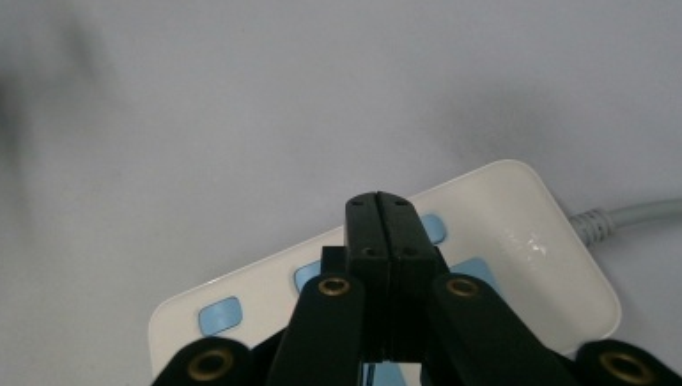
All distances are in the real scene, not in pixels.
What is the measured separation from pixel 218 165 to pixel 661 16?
233 millimetres

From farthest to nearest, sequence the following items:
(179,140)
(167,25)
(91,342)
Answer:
(167,25) → (179,140) → (91,342)

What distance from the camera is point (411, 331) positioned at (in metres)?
0.08

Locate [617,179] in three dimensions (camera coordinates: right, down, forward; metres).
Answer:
(0.117, -0.006, 0.164)

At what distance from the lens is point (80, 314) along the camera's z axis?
19.8 centimetres

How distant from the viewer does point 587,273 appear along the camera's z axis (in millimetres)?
128

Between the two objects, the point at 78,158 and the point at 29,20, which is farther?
the point at 29,20

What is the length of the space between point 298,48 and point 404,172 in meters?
0.10

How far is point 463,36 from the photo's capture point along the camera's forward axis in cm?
20.8

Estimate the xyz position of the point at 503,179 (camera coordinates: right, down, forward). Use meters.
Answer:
(0.062, -0.005, 0.146)

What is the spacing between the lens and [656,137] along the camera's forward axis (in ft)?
0.55

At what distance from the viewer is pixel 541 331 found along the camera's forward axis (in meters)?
0.12

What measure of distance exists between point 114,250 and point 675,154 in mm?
273

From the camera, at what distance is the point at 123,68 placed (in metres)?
0.26

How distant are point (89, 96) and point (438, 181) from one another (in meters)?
0.24

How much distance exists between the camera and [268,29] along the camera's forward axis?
244 millimetres

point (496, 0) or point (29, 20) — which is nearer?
point (496, 0)

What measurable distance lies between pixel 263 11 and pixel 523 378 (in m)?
0.26

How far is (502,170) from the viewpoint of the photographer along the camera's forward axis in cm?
14.8

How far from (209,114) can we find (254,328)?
0.14 metres

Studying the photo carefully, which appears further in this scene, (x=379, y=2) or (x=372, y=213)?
(x=379, y=2)

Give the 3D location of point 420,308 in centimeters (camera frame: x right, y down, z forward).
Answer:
(1.6, 2.3, 7.5)

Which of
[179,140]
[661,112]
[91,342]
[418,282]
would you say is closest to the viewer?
[418,282]
